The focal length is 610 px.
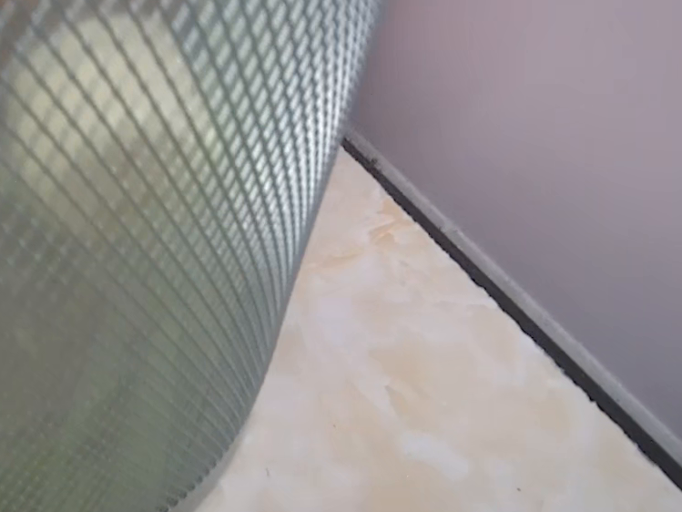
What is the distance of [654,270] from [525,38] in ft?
0.437

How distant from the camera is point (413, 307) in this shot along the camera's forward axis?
0.298 meters

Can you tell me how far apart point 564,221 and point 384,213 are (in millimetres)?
97

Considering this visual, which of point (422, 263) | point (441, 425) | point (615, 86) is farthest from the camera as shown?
point (615, 86)

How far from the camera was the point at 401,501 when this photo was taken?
21.6 cm

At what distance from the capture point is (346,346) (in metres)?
0.268

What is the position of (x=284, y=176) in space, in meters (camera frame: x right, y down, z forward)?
(-0.011, -0.014, 0.119)

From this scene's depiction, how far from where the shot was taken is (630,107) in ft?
1.146

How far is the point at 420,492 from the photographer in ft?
0.726

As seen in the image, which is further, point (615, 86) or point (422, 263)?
point (615, 86)

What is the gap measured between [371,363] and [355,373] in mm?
10

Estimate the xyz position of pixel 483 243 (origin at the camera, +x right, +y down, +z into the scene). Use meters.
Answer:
(0.081, -0.005, 0.429)

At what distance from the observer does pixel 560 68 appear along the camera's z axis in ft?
1.236

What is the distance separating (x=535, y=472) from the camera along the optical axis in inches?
9.55

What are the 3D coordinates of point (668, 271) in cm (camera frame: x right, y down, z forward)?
(14.2, 1.0, 34.2)

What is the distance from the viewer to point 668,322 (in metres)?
0.344

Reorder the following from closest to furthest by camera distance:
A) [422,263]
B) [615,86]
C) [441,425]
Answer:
[441,425] → [422,263] → [615,86]

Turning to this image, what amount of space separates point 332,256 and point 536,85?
0.500 ft

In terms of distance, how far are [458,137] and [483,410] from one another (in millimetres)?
219

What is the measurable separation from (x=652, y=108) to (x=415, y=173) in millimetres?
161

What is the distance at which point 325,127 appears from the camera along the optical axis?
12.5 centimetres

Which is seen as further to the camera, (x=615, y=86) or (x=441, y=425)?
(x=615, y=86)
